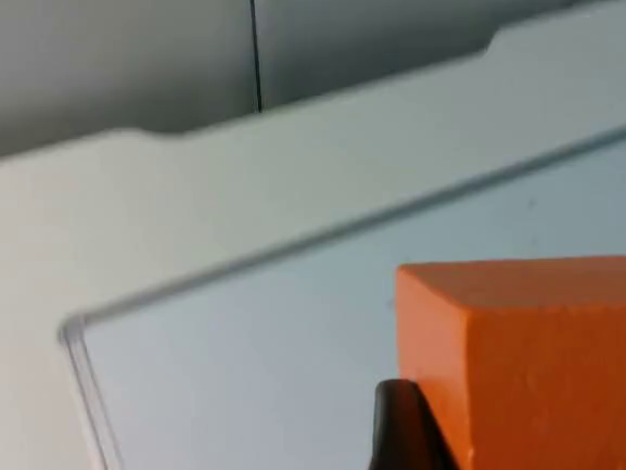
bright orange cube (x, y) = (535, 368)
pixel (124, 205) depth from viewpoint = 61cm
